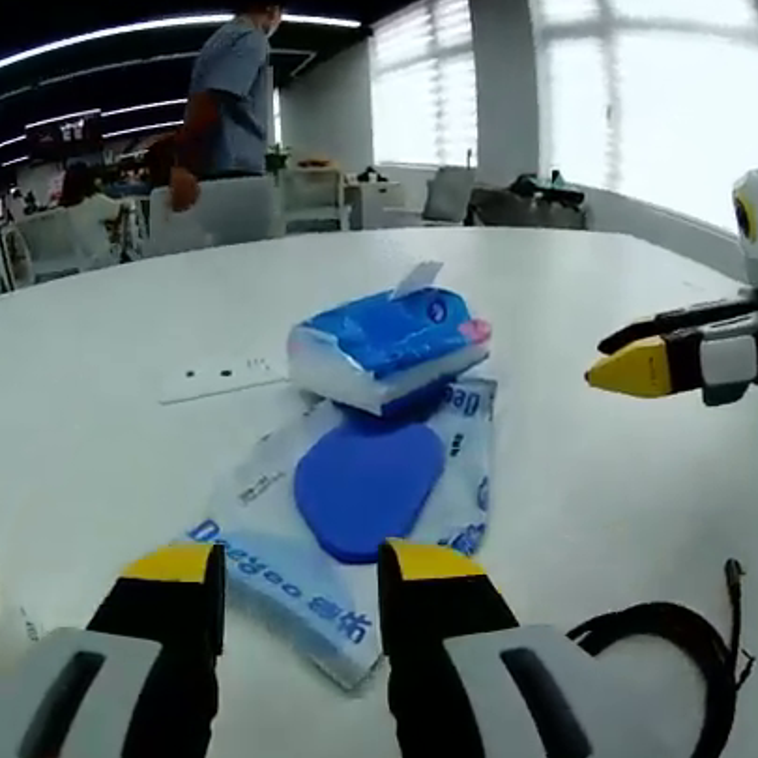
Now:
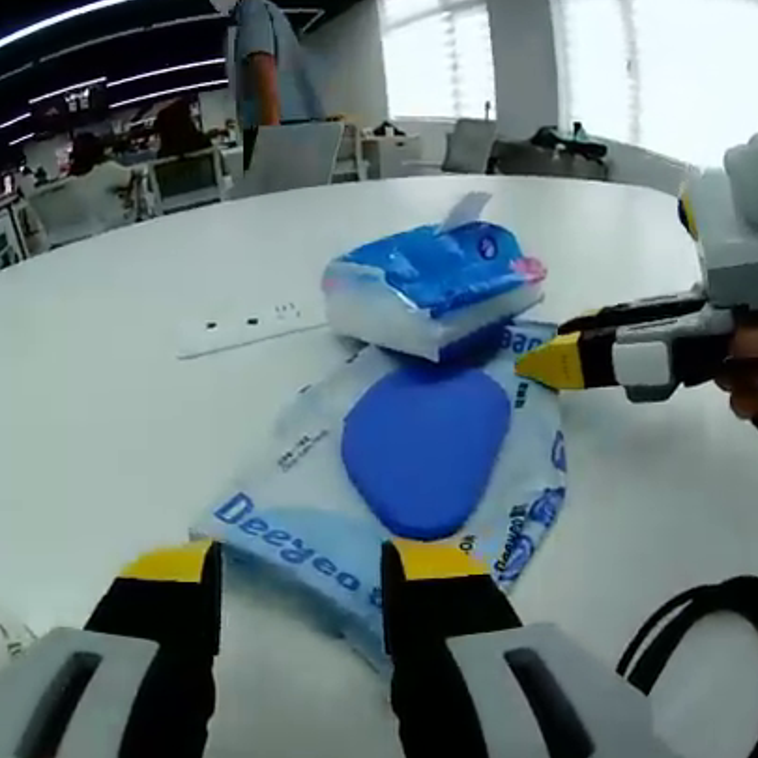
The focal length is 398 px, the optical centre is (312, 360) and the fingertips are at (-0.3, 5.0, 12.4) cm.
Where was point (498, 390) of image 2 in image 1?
[436, 440]
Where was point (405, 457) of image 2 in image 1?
[347, 496]
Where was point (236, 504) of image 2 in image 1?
[205, 528]
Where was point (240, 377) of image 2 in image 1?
[209, 422]
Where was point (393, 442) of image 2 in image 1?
[338, 483]
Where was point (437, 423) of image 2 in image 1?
[376, 469]
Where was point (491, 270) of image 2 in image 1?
[437, 333]
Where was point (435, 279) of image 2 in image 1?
[382, 344]
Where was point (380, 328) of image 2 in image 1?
[334, 386]
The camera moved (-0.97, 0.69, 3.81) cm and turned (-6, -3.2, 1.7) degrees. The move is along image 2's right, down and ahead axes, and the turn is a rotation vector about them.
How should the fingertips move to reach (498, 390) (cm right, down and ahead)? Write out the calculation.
In image 1: (436, 440)
Lens distortion: too large to triangulate
Estimated depth ~ 20.3 cm
Right of the camera ~ 10.3 cm
Down from the camera ~ 1.6 cm
Offset = (right, down, depth) - fingertips = (10.3, 1.6, 20.3) - (-0.3, 5.0, 12.4) = (10.6, -3.4, 7.9) cm
Would the fingertips close on that exact spot? no
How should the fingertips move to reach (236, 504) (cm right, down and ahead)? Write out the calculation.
In image 1: (205, 528)
Lens distortion: too large to triangulate
Estimated depth ~ 14.2 cm
Right of the camera ~ -2.9 cm
Down from the camera ~ 5.4 cm
Offset = (right, down, depth) - fingertips = (-2.9, 5.4, 14.2) - (-0.3, 5.0, 12.4) = (-2.6, 0.4, 1.8) cm
Would the fingertips close on that exact spot? no
